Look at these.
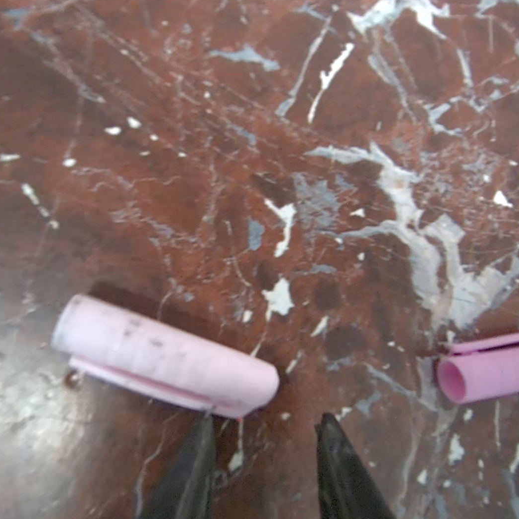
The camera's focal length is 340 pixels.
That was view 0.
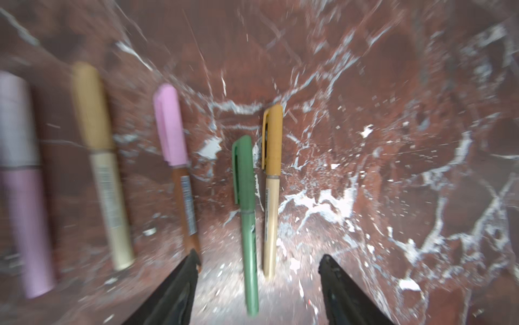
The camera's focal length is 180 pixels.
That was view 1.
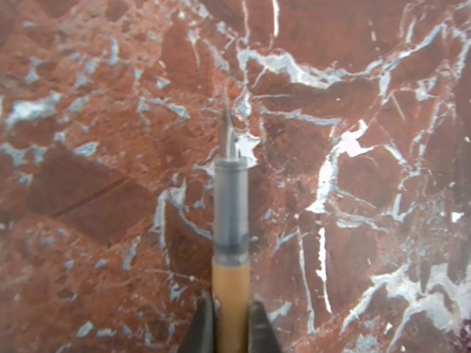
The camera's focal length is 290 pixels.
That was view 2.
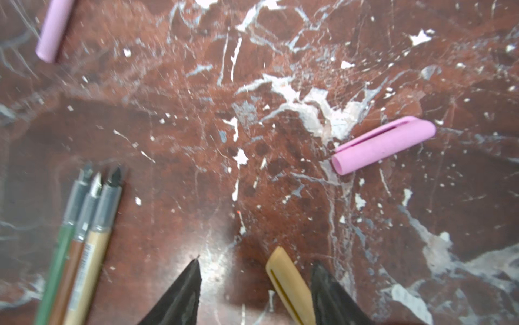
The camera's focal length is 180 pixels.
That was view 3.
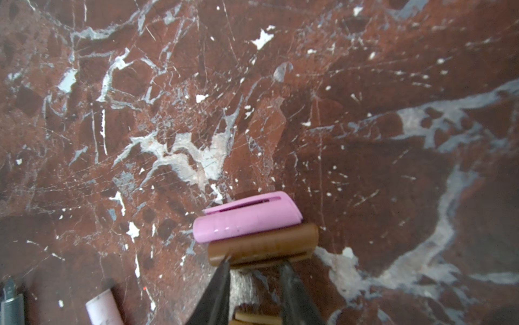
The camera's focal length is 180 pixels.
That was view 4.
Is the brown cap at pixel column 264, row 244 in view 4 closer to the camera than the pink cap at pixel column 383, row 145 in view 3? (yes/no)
yes
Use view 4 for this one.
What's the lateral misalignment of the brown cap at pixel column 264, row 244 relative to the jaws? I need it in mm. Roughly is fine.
right 7 millimetres
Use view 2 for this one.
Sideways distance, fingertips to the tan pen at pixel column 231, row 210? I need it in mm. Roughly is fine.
right 1 millimetre
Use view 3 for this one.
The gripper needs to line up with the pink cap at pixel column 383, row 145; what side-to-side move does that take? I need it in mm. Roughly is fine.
right 80 millimetres
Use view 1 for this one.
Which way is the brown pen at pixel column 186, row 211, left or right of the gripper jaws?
left
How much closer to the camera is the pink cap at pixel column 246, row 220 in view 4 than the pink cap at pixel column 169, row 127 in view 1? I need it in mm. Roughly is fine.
48 millimetres
